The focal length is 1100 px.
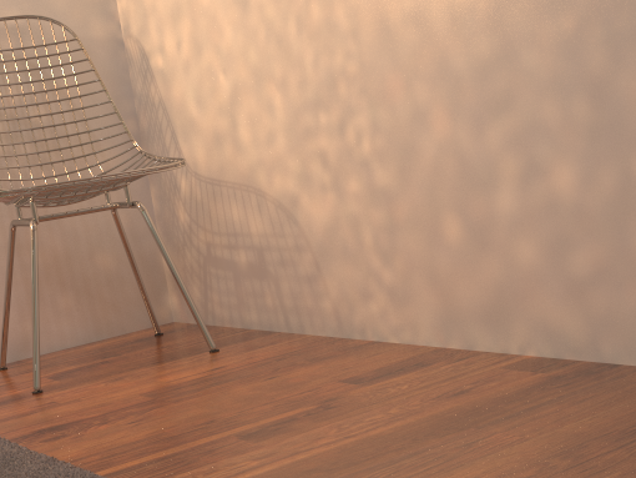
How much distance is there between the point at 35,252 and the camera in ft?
8.50

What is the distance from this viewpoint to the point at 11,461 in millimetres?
1829

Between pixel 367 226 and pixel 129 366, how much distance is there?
69 cm

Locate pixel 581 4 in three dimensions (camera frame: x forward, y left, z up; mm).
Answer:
(1946, -438, 383)

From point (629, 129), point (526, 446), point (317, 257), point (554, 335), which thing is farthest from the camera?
point (317, 257)

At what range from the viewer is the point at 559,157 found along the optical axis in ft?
6.66

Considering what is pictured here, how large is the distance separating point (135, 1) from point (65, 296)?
0.83 m

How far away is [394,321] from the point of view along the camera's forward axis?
97.5 inches

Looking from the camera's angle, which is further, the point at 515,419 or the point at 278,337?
the point at 278,337

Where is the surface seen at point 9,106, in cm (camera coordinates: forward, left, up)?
(294, 81, 34)

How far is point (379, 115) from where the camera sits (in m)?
2.41

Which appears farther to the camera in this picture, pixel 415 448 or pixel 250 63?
pixel 250 63

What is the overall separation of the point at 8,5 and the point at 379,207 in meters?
1.26

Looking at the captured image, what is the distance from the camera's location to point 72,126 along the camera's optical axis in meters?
3.15

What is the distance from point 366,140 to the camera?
246 centimetres

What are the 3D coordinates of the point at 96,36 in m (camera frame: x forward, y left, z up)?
(3.21, 0.62, 0.56)

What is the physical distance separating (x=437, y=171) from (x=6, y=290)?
4.04 ft

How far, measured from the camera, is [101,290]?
3.19 meters

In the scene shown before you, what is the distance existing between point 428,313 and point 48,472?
0.96 m

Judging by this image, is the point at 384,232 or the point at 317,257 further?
the point at 317,257

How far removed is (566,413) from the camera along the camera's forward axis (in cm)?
172

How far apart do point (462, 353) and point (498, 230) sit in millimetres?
270

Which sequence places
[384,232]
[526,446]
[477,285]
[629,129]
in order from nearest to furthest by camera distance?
[526,446] < [629,129] < [477,285] < [384,232]
